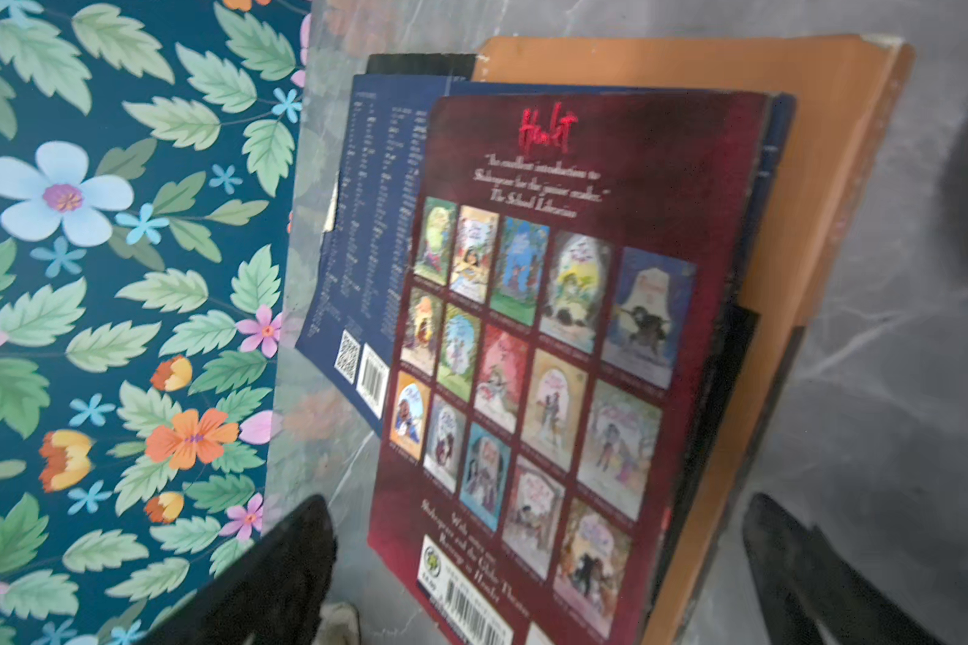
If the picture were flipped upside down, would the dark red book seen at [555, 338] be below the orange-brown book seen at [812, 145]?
No
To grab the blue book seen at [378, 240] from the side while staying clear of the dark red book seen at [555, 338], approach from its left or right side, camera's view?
Left
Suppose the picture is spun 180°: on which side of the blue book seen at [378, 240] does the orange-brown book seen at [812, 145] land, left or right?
Left
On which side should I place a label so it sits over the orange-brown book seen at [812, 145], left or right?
Right
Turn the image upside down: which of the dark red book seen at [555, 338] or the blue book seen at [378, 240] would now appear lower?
The blue book
